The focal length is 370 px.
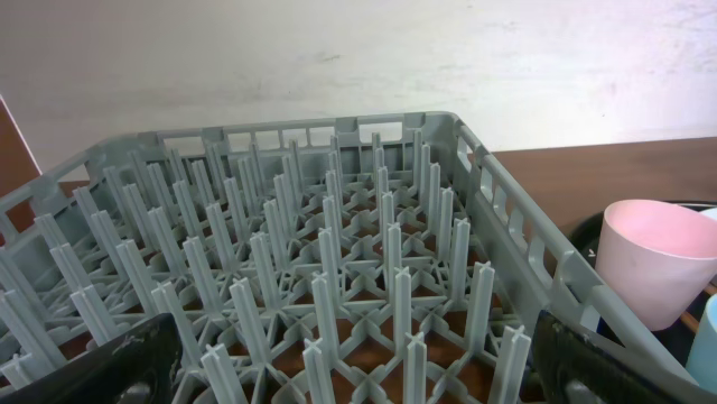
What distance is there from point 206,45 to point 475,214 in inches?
17.91

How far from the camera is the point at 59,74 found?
55.5 cm

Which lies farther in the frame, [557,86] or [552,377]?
[557,86]

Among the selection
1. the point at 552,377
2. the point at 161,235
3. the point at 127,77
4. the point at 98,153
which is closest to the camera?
the point at 552,377

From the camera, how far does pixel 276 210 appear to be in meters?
0.348

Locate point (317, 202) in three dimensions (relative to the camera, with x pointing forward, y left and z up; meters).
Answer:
(0.483, 0.055, 0.001)

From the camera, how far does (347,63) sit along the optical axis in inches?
21.84

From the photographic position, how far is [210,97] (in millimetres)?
576

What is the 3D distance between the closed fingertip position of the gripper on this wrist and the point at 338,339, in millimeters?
212

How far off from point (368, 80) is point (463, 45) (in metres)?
0.152

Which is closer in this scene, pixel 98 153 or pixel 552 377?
pixel 552 377

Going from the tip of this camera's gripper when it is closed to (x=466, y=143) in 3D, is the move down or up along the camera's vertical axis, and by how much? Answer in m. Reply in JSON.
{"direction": "up", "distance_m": 0.103}

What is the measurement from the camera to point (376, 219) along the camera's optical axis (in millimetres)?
436

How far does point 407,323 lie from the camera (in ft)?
0.815

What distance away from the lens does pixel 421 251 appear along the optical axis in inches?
14.81

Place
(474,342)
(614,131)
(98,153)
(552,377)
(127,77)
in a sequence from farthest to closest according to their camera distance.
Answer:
(614,131), (127,77), (98,153), (474,342), (552,377)

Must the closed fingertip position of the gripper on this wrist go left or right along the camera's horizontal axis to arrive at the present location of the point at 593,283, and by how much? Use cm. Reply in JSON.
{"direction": "right", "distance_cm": 13.5}

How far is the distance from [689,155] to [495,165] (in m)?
0.451

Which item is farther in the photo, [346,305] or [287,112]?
[287,112]

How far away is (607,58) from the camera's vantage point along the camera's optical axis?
556 millimetres

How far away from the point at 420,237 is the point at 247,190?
9.45 inches

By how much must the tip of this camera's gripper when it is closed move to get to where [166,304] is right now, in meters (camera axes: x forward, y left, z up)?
(0.143, 0.126, -0.033)

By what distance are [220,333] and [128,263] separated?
0.093 metres

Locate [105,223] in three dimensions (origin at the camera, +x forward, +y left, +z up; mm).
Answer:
(380, 267, -22)

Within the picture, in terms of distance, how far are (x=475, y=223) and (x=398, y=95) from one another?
0.275 meters

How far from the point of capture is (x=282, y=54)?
0.547m

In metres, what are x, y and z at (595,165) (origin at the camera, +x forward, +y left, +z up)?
(0.558, -0.365, 0.058)
